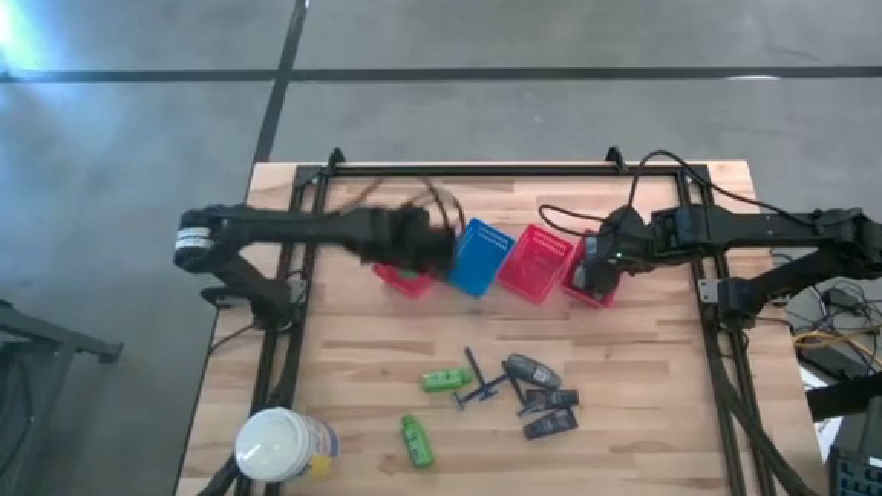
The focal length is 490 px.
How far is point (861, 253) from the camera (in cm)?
65.0
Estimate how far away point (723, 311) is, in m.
0.905
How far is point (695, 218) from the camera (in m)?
0.678
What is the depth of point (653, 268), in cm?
79.0
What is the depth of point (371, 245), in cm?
71.6
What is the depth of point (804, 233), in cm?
65.1
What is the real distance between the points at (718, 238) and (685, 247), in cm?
4.5
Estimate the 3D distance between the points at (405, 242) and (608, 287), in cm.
34.6
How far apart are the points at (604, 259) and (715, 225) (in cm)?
20.0
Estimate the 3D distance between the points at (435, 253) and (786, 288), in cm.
58.1
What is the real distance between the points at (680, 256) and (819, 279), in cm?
26.4
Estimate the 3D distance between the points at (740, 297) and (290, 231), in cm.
77.1
